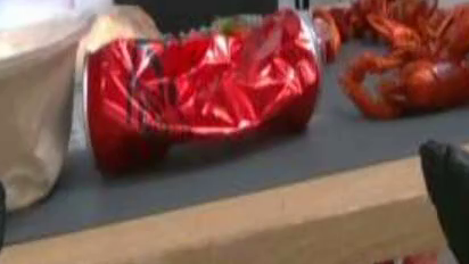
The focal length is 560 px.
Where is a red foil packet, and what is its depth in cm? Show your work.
Position in the image: (158, 93)
Endpoints: (86, 111), (319, 70)
Span in pixels = √((319 − 86)² + (111 − 70)²) = 237 px
True span ≈ 12.5 cm
Depth = focal length × true span ÷ span in pixels = 560 × 12.5 ÷ 237 = 29.5 cm
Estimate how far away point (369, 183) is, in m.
0.242
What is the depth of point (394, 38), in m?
0.425
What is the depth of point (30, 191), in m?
0.284
